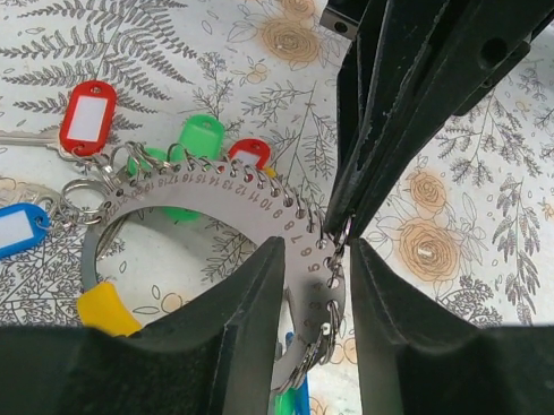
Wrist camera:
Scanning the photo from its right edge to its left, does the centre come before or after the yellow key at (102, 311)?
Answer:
Before
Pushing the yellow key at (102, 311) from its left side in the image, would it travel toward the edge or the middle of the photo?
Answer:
The middle
